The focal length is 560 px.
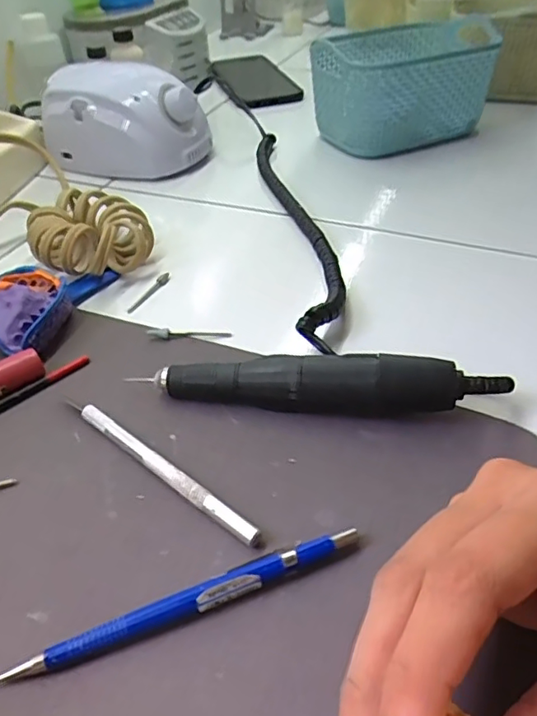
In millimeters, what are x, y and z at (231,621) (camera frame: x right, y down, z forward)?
(-14, 98, 207)

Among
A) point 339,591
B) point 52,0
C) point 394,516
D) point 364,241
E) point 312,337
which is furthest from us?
point 52,0

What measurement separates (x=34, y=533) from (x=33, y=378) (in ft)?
0.304

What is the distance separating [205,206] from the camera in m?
0.474

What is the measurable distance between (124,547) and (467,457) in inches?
6.27

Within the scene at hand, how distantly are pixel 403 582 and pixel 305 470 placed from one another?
11.8 cm

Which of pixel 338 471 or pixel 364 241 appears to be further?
pixel 364 241

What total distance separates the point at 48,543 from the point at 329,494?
0.122 metres

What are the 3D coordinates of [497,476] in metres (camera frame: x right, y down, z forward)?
(0.067, 0.035, 0.163)

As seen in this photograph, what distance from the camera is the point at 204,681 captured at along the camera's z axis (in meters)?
0.191

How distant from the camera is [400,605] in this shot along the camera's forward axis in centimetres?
13.5

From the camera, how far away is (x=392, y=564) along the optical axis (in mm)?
146

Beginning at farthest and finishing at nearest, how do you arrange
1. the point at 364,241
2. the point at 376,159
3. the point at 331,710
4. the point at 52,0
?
1. the point at 52,0
2. the point at 376,159
3. the point at 364,241
4. the point at 331,710

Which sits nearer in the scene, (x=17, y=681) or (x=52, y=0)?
(x=17, y=681)

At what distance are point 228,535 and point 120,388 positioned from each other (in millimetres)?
111

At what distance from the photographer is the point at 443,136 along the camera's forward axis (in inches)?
21.05

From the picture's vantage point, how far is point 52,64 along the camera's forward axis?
614 millimetres

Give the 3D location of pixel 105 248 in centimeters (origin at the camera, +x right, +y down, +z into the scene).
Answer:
(-10.8, -7.2, 36.6)

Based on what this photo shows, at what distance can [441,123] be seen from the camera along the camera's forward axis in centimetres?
52.3

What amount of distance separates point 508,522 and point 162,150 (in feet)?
1.456

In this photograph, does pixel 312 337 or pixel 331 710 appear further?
pixel 312 337

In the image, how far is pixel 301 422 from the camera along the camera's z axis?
0.279m

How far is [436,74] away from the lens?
1.561 feet
